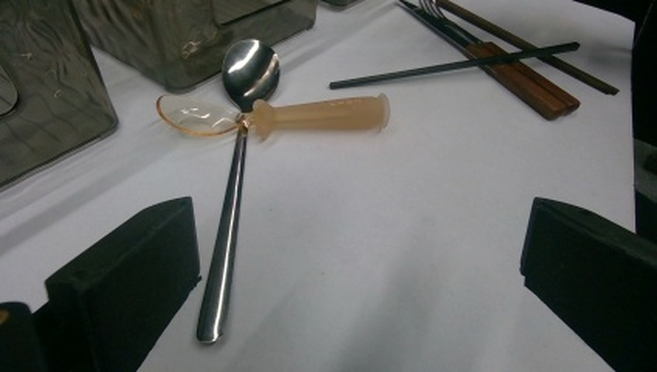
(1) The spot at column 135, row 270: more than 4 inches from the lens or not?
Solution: No
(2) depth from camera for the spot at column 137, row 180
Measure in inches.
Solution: 6.4 inches
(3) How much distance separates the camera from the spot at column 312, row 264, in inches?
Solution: 5.8 inches
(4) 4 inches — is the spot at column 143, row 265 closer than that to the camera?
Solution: Yes
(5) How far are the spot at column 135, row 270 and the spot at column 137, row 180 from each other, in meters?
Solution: 0.117 meters
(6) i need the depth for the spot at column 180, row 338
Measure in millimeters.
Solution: 120 millimeters
